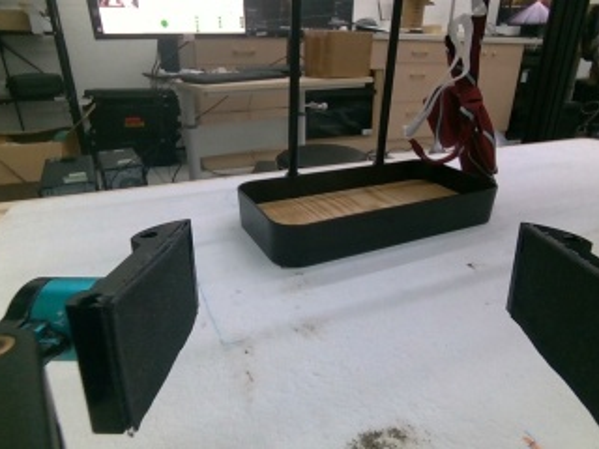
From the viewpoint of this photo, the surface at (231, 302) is 23.1cm away.
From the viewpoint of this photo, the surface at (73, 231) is 31.8cm away.
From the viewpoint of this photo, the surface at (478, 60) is 32.6cm away.
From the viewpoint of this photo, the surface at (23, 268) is 26.6cm away.
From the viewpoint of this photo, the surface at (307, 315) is 22.0cm away.
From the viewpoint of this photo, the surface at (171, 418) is 16.0cm away.
